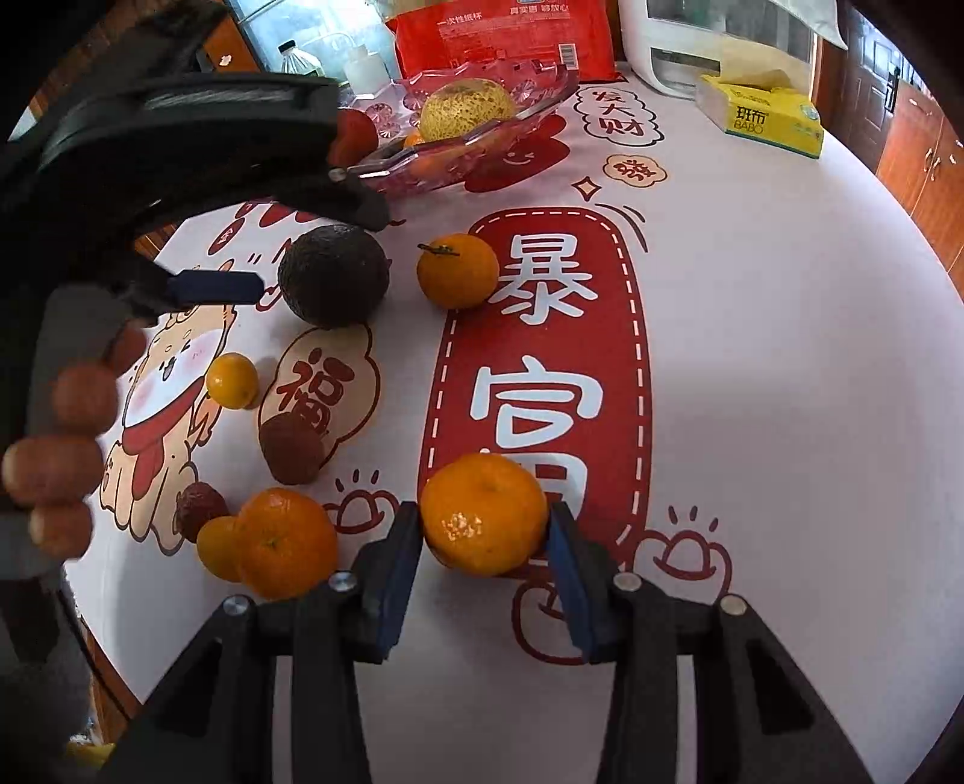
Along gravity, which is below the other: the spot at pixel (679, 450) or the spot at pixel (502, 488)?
The spot at pixel (679, 450).
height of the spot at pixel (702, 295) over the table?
0.0 in.
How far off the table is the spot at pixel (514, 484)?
1.0 in.
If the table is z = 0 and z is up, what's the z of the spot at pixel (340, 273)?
1.6 in.
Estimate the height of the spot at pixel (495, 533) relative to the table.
1.0 in.
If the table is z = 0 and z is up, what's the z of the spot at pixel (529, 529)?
0.8 in.
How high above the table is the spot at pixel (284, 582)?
1.1 in.
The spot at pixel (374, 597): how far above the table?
2.3 in.
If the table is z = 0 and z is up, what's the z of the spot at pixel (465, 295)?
0.6 in.
